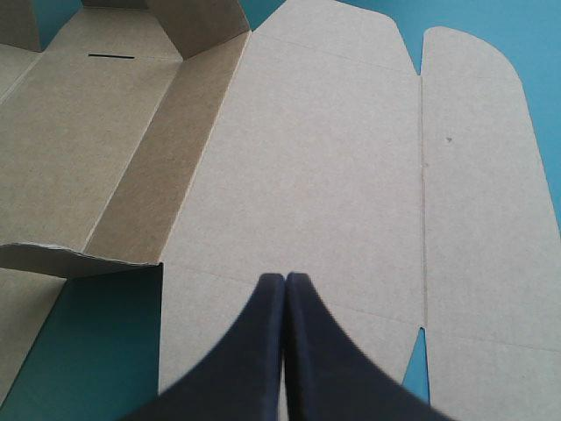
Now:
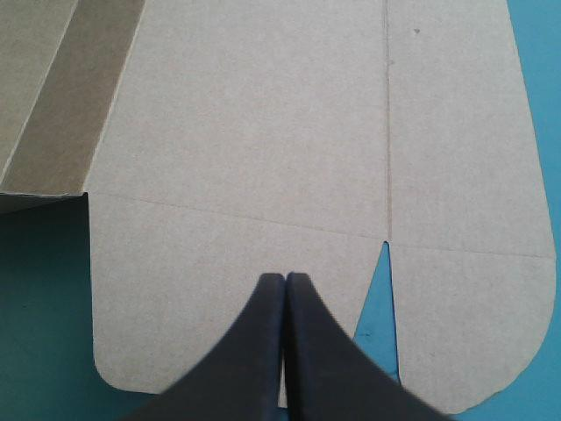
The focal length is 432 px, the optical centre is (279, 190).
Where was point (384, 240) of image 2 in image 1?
[420, 326]
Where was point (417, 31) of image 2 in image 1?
[449, 139]
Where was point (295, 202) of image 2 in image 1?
[338, 284]
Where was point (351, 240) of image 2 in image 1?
[390, 324]
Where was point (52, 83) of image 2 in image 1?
[134, 168]
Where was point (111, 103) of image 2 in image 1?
[187, 188]
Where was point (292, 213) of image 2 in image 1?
[335, 294]
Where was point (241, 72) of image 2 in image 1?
[293, 166]
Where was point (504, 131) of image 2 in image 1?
[531, 232]
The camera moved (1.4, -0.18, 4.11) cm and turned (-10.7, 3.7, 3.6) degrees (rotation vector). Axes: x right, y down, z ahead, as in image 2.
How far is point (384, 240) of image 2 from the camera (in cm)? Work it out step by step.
Match in image 1: (420, 326)
Lens distortion: small
With the camera's turn undone = (420, 326) rotated by (10.7, -3.7, -3.6) degrees = (390, 232)
Disparity in y = 232 - 240 = -8 px, too small to triangulate
Estimated depth: about 27.1 cm
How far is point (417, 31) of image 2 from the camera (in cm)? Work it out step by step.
Match in image 1: (449, 139)
Lens distortion: small
With the camera's turn undone = (449, 139) rotated by (10.7, -3.7, -3.6) degrees = (418, 46)
Disparity in y = 46 - 31 = 15 px
Pixels from centre = 46 - 190 = -144 px
Depth = (focal length * move down - pixels from centre * move ahead) / disparity = (432 * (-0.18) - (-144) * 4.11) / 15 = (-77.76 - (-591.84)) / 15 = 514.08 / 15 = 34.3 cm
